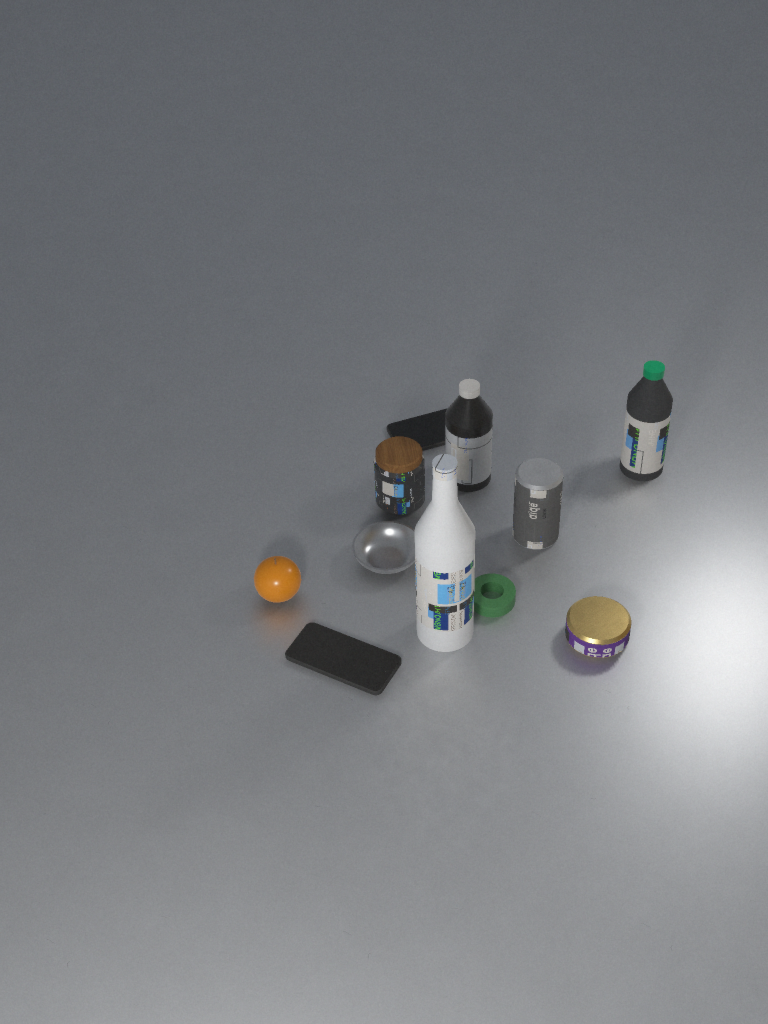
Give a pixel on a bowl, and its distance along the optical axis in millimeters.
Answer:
(385, 547), 1925 millimeters

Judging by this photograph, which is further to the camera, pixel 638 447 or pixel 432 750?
pixel 638 447

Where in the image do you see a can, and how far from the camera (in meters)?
(537, 503), 1.851 meters

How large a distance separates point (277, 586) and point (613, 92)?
5.323 feet

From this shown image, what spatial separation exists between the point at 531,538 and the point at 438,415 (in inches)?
12.68

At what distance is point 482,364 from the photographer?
2.235 metres

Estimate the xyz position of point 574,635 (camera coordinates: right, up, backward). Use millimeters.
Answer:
(249, -161, -1760)

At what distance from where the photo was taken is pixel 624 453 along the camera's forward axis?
6.575 feet

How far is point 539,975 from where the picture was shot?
1.451 meters

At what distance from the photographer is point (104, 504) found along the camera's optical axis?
79.36 inches

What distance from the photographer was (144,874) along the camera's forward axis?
1556mm

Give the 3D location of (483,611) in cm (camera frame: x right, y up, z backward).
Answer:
(13.4, -13.4, -182.3)

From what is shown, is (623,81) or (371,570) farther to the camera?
(623,81)

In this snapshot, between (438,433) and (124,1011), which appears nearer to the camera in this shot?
(124,1011)

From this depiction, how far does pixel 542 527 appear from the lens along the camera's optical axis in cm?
188.3

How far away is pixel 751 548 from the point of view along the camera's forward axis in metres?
1.906

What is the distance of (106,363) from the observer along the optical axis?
2270 mm

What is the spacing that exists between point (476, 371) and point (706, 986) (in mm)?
1093

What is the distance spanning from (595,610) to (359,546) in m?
0.349
